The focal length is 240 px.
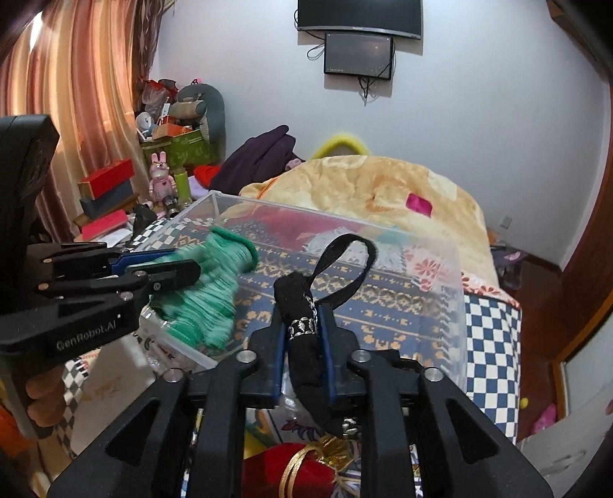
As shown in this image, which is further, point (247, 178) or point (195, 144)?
point (195, 144)

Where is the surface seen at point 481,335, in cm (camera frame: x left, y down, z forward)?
(-18.5, 8.2, 17.8)

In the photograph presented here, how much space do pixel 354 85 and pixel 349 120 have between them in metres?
0.24

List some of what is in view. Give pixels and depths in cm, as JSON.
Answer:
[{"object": "loop strap", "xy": [302, 302], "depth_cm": 10.8}, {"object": "glove", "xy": [210, 283], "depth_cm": 16.1}]

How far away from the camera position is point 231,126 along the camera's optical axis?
5.036ft

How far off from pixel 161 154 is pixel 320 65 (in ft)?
3.44

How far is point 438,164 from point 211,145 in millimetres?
1566

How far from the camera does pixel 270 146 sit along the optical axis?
0.85 m

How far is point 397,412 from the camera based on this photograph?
0.05 m

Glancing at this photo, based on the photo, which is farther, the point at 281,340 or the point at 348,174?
the point at 348,174

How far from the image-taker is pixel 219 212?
25.5cm

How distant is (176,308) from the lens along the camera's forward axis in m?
0.13

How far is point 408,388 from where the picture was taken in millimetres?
62

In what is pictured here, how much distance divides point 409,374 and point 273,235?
0.20m

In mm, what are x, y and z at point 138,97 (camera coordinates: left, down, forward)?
(1305, -1265, 1259)

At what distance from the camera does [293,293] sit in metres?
0.11

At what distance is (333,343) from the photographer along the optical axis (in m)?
0.08

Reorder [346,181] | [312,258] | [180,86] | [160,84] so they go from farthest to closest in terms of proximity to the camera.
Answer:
[180,86]
[160,84]
[346,181]
[312,258]
